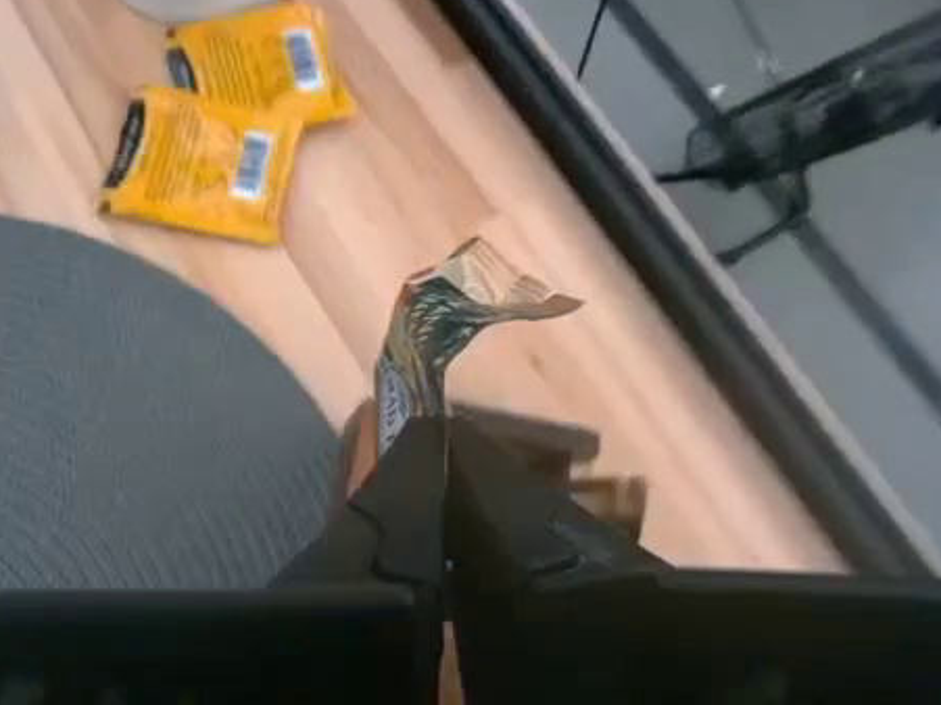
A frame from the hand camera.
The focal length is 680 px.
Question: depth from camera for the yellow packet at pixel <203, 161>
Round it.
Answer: roughly 0.28 m

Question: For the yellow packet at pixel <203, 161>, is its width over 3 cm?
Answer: yes

